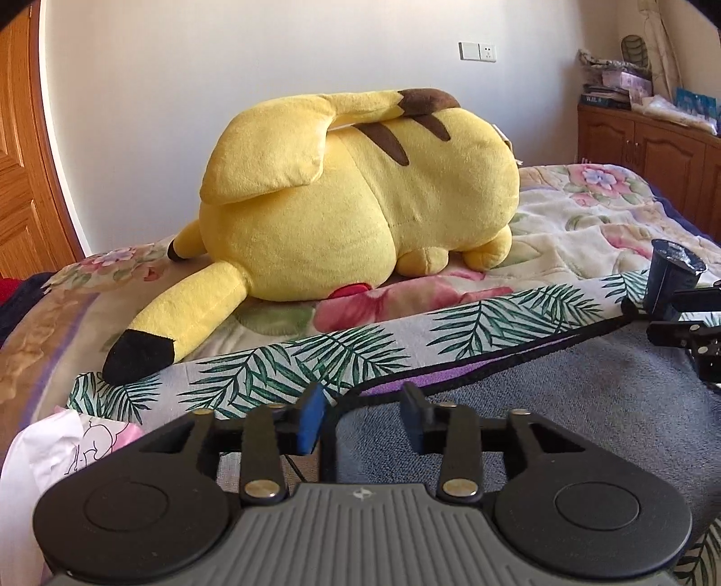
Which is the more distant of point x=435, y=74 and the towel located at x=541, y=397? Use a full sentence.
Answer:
Of point x=435, y=74 and the towel located at x=541, y=397, the more distant from the viewpoint is point x=435, y=74.
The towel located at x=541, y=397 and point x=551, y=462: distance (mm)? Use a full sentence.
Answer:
A string stretched from the towel located at x=541, y=397 to point x=551, y=462 would measure 139 millimeters.
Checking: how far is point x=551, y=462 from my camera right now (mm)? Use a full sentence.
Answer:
From where the picture was taken, point x=551, y=462 is about 63 millimeters away.
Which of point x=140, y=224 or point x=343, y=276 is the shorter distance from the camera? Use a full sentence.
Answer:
Between point x=140, y=224 and point x=343, y=276, the one closer to the camera is point x=343, y=276.
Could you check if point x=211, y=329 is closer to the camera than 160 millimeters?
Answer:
No
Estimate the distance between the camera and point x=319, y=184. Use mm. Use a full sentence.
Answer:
In this image, the depth of point x=319, y=184 is roughly 296 millimeters.
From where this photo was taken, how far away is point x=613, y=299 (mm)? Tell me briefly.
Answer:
Point x=613, y=299 is at a depth of 265 millimeters.
